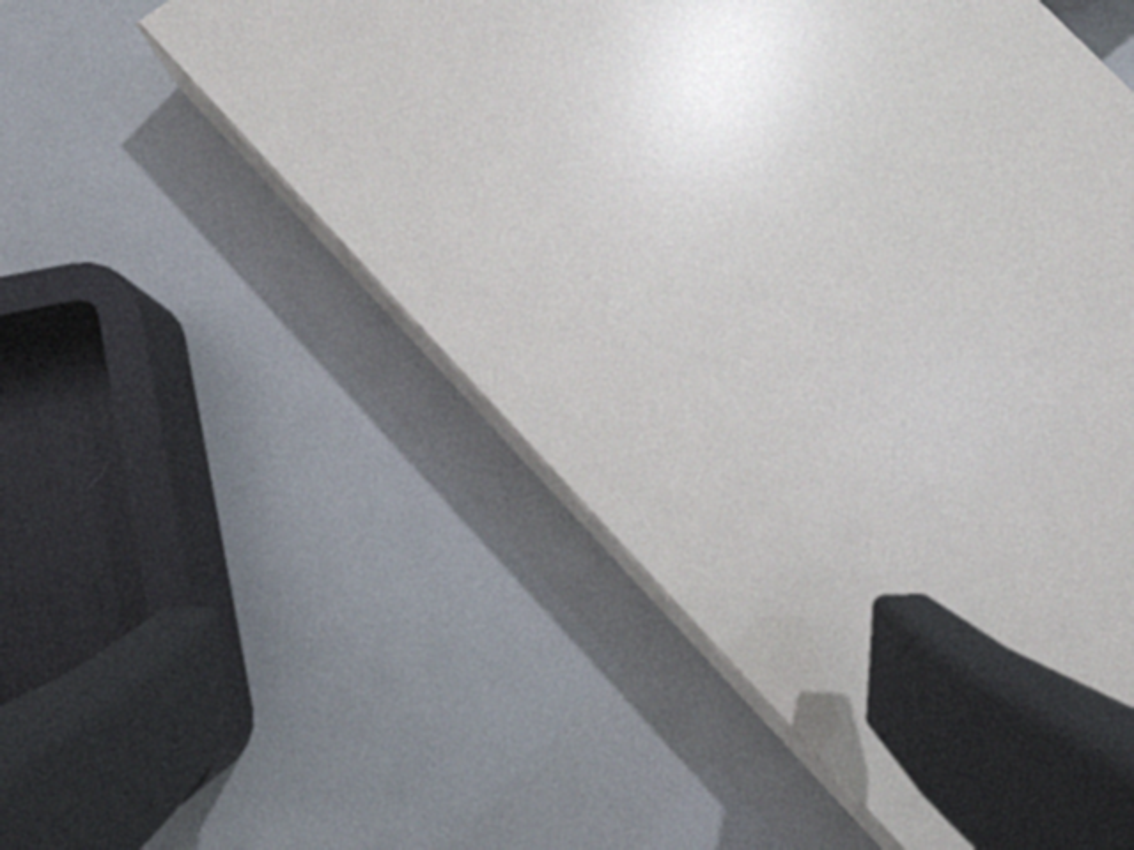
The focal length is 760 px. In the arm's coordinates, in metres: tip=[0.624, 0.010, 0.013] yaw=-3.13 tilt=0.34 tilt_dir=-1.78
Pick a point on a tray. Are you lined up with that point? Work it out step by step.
Tray: at (82, 486)
Spot straight below the gripper: (538, 645)
Error right in the image: about -0.088 m
Error up in the image: about 0.033 m
Image right, in the arm's axes = (cos(yaw), sin(yaw)) = (cos(-3.13), sin(-3.13)) = (-1.000, -0.012)
Image up, in the arm's axes = (-sin(yaw), cos(yaw)) = (0.012, -1.000)
Move = error right * image right + error up * image up = -0.088 * (-1.000, -0.012) + 0.033 * (0.012, -1.000) = (0.088, -0.032) m
New position = tip + move = (0.624, 0.010) + (0.088, -0.032) = (0.712, -0.022) m
Distance to move = sqrt(0.088^2 + (-0.032)^2) = 0.094 m
Lined up (within 0.02 m)? 0.094 >= 0.02, so no
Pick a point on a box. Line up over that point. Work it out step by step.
Box: at (748, 303)
Spot straight below the gripper: (538, 645)
Error right in the image: about 0.041 m
Error up in the image: about 0.065 m
Image right, in the arm's axes = (cos(yaw), sin(yaw)) = (cos(-3.13), sin(-3.13)) = (-1.000, -0.012)
Image up, in the arm's axes = (-sin(yaw), cos(yaw)) = (0.012, -1.000)
Move = error right * image right + error up * image up = 0.041 * (-1.000, -0.012) + 0.065 * (0.012, -1.000) = (-0.040, -0.065) m
New position = tip + move = (0.624, 0.010) + (-0.040, -0.065) = (0.584, -0.055) m
Distance to move = sqrt((-0.040)^2 + (-0.065)^2) = 0.076 m
Lined up before moving (within 0.02 m)? 0.076 >= 0.02, so no
